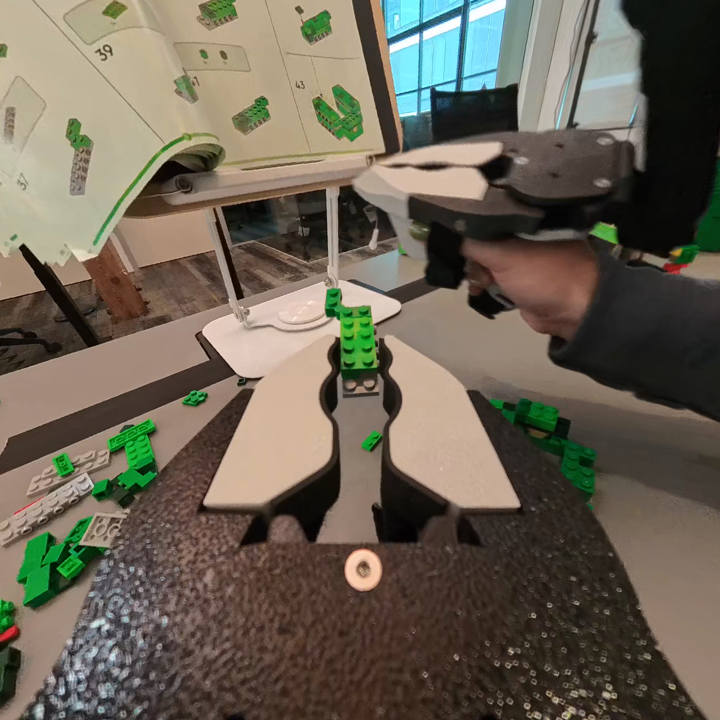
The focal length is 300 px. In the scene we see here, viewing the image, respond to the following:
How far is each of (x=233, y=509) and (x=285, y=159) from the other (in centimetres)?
31.1

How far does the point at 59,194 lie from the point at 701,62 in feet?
1.055

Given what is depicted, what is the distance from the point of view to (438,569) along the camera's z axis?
5.0 cm

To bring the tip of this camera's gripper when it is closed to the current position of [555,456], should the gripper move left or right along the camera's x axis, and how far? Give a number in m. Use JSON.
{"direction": "right", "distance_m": 0.132}

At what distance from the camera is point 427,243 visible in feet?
0.614

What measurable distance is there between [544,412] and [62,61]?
35.9 centimetres

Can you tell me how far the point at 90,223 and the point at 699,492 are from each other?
41.0 centimetres

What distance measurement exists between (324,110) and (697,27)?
28.3 centimetres

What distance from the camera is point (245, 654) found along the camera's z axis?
1.61 inches

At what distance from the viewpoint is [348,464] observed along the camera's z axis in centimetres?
21.3

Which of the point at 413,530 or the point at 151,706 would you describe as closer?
the point at 151,706

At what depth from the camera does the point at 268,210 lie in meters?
3.655

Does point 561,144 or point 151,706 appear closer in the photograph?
point 151,706

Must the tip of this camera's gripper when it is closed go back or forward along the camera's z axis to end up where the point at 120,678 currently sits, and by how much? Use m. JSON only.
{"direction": "back", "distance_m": 0.105}

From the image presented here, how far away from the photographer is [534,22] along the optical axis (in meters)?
2.993

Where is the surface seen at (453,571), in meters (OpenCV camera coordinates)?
(0.015, 0.035, 0.049)

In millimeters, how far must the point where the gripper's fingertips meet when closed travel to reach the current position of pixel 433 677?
116

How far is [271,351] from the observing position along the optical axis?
0.333m

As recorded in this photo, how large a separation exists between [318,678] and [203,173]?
11.80 inches

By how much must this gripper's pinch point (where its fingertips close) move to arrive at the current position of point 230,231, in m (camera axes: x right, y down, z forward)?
(-1.498, -1.472, 3.349)

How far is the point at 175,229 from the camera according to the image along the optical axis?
3.119 metres

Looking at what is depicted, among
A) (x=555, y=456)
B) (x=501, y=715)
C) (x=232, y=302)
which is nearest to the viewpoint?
(x=501, y=715)

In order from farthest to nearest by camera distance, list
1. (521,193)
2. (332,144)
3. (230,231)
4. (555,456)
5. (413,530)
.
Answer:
(230,231) → (332,144) → (555,456) → (413,530) → (521,193)

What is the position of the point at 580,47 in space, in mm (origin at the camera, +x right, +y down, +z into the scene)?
(2250, -3187, 3080)

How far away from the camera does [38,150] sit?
18.6 centimetres

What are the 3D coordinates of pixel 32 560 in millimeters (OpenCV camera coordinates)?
(-182, 112, 168)
